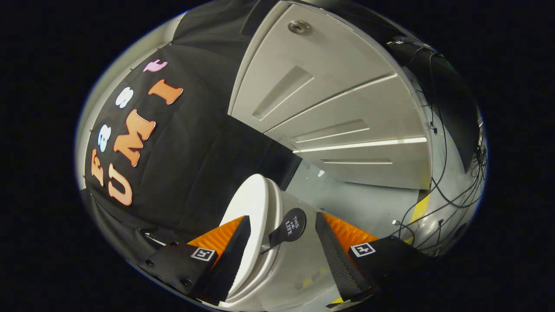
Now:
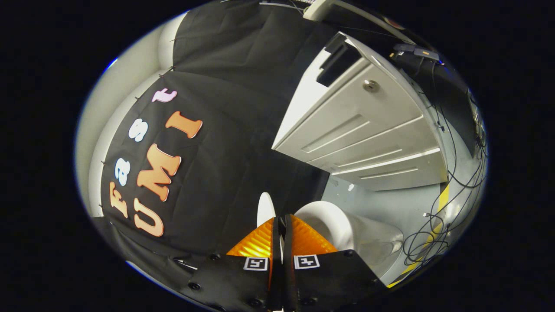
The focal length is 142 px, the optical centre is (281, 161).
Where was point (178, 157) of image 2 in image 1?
[153, 122]
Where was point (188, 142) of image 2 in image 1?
[165, 108]
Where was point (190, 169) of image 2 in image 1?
[162, 134]
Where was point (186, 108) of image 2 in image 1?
[171, 77]
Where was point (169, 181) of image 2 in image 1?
[141, 145]
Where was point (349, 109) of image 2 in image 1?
[285, 61]
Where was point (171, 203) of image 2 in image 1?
[141, 169]
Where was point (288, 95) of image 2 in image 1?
hidden
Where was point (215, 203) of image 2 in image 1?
[181, 172]
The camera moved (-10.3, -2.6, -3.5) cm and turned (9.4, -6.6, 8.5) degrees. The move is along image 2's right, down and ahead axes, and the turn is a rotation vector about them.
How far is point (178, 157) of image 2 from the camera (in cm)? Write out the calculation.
Match in image 1: (153, 122)
Lens distortion: too large to triangulate
Depth by eye: about 80.8 cm
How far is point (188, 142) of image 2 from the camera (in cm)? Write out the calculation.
Match in image 1: (165, 108)
Lens distortion: too large to triangulate
Depth by eye: about 84.2 cm
